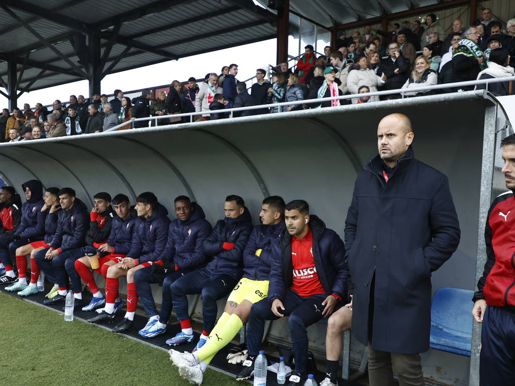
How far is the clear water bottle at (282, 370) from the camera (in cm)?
339.3
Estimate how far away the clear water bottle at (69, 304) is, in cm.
490.6
